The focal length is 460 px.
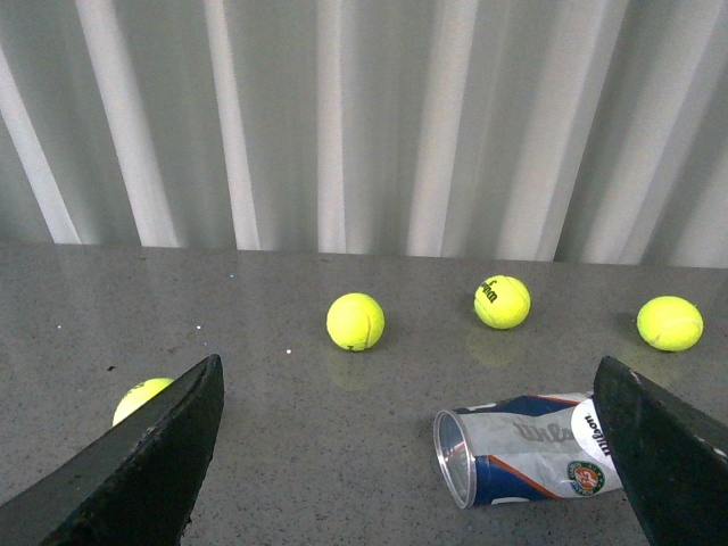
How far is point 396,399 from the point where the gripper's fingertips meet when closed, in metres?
0.39

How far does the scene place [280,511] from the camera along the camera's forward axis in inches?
14.22

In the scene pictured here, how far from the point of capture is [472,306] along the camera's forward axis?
0.63m

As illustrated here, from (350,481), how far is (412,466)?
0.06 m

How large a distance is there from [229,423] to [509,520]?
26.3 cm

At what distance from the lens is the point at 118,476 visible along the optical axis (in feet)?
0.21

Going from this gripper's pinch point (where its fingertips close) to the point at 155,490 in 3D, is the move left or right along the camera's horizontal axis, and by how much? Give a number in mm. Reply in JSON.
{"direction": "left", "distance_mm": 43}

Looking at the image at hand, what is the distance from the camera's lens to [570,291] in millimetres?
680

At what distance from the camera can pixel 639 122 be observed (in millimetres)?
640

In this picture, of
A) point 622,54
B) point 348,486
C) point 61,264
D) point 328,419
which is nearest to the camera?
point 348,486

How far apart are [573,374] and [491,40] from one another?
433 mm

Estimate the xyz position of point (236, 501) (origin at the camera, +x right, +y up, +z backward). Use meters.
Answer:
(-0.104, -0.180, -0.367)

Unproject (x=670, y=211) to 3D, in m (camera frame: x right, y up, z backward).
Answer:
(0.493, 0.111, -0.722)

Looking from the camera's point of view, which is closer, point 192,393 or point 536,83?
point 192,393

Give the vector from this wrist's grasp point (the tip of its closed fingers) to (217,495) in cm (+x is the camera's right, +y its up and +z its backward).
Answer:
(-12.8, -15.6, -26.9)

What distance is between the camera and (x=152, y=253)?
0.72 meters

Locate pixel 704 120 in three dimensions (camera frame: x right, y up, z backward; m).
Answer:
(0.486, 0.228, -0.640)

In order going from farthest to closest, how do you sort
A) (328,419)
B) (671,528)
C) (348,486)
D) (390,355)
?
(390,355), (328,419), (348,486), (671,528)

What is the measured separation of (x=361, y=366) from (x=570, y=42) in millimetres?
491

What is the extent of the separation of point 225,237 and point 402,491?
0.53 metres

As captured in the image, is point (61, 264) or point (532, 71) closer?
point (532, 71)

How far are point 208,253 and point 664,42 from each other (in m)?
0.71

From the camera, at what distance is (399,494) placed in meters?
0.38

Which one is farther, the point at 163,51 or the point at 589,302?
the point at 589,302

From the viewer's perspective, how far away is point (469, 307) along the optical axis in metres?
0.63

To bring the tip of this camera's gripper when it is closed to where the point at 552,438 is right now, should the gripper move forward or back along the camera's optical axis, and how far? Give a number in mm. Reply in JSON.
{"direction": "forward", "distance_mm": 222}

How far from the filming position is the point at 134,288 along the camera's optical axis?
0.63 meters
